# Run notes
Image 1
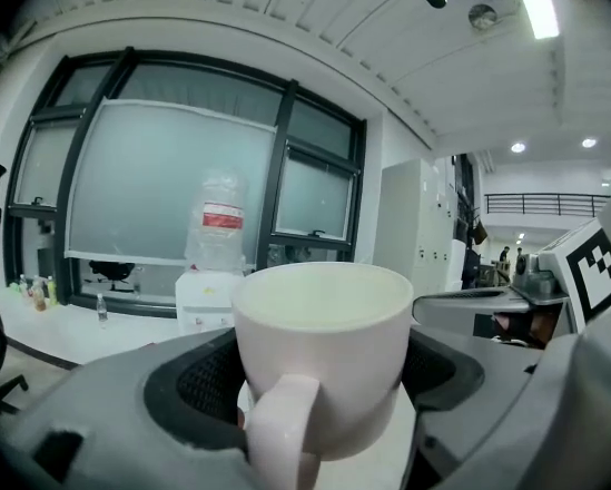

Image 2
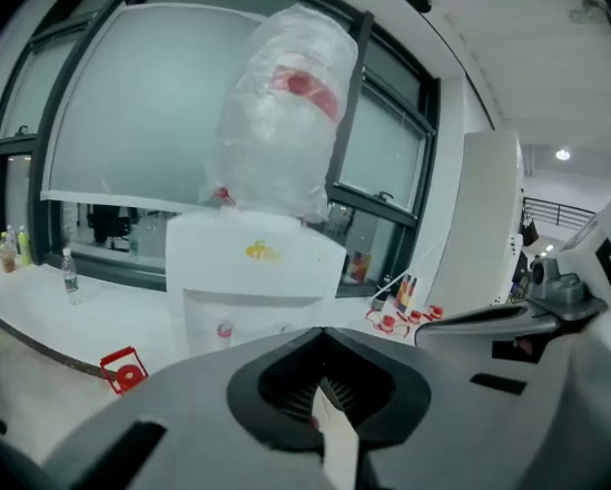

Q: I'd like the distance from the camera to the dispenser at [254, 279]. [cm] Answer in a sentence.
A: The scene depth at the dispenser at [254, 279] is 24.7 cm.
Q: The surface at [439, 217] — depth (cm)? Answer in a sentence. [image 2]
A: Seen from the camera, the surface at [439, 217] lies at a depth of 103.2 cm.
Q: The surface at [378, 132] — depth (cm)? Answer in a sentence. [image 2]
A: The camera is separated from the surface at [378, 132] by 95.0 cm.
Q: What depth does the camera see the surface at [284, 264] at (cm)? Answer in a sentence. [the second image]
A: The surface at [284, 264] lies at roughly 25.9 cm from the camera.
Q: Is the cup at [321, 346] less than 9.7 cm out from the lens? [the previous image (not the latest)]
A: Yes
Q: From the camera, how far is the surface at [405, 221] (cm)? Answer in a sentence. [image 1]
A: The scene depth at the surface at [405, 221] is 118.1 cm.
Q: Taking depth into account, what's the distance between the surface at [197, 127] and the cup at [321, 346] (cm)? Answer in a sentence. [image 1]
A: The Euclidean distance from the surface at [197, 127] to the cup at [321, 346] measures 158.1 cm.
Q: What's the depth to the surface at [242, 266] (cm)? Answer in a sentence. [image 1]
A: The camera's distance to the surface at [242, 266] comes out to 80.5 cm.
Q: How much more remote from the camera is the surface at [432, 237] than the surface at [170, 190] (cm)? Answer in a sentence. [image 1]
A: Relative to the surface at [170, 190], the surface at [432, 237] is further back by 18.2 cm.
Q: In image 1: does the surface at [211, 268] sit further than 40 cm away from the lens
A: Yes
